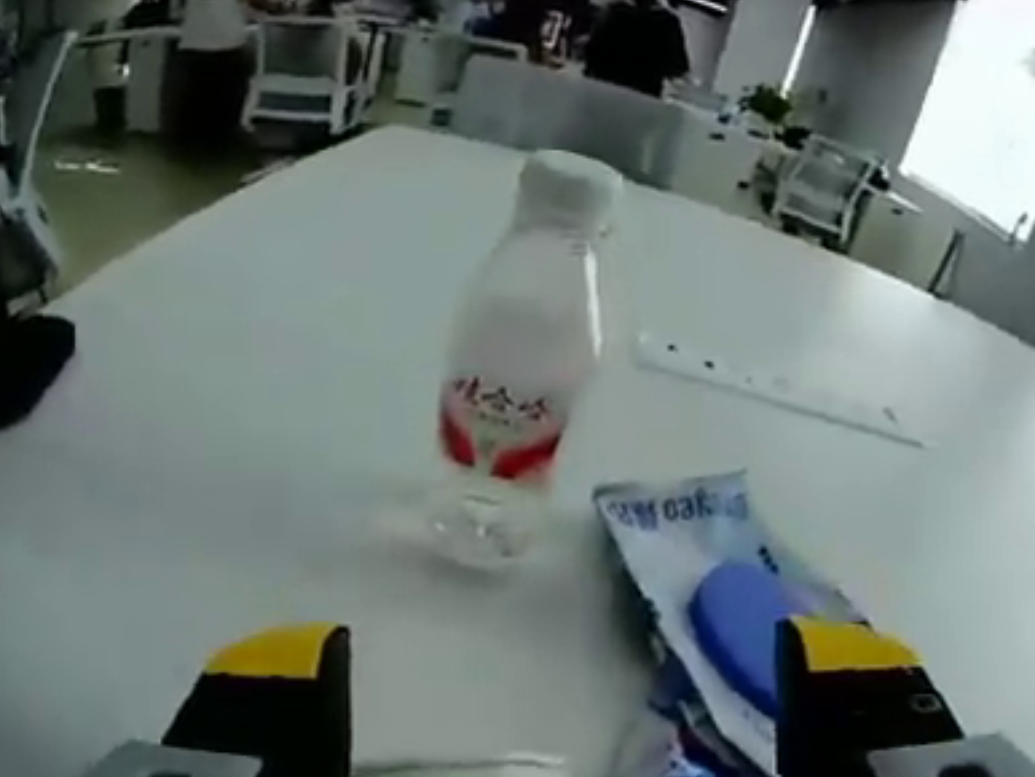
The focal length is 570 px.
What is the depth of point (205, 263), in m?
0.392
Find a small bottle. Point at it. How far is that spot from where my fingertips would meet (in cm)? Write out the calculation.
Where the fingertips would meet: pixel (552, 597), depth: about 12.4 cm
Small bottle: pixel (526, 338), depth: about 18.0 cm
Ahead = object depth - fingertip depth = 18.0 - 12.4 = 5.6 cm
Right of the fingertips: about -0.9 cm
Down from the fingertips: about -6.3 cm
Straight-line distance = sqrt(ahead^2 + right^2 + down^2) = sqrt(5.6^2 + (-0.9)^2 + (-6.3)^2) = 8.5 cm
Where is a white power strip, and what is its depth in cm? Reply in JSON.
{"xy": [658, 352], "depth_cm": 45.5}
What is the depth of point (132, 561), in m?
0.186
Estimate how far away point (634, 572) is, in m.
0.243
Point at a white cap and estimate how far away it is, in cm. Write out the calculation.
Location: (567, 191)
Edge pixels: (518, 185), (616, 197)
Apparent span = sqrt((616 - 518)^2 + (197 - 185)^2) = 99 px
Real span: about 3.0 cm
Depth = focal length * real span / apparent span = 570 * 3.0 / 99 = 17.3 cm
